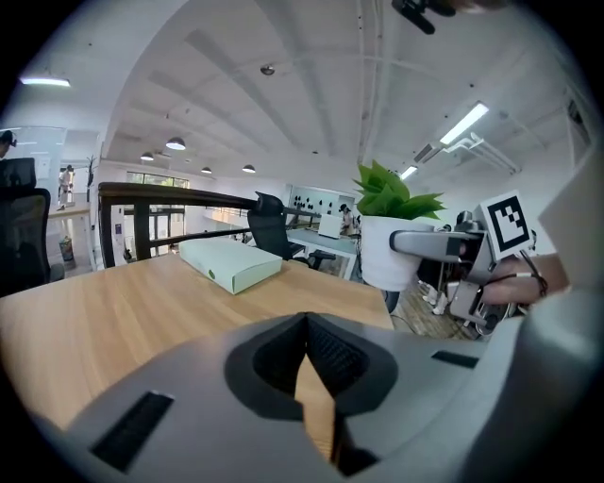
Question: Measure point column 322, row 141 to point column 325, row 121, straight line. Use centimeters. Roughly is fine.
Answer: Somewhere around 117 cm.

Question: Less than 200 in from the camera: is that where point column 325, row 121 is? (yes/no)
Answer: Yes.

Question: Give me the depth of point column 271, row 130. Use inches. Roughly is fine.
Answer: I'd say 155 in.

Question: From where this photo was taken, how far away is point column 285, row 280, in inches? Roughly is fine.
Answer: Estimated at 19 in.

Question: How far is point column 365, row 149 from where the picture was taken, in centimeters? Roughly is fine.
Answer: Close to 363 cm.

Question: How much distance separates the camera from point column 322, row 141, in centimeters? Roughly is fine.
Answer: Estimated at 426 cm.

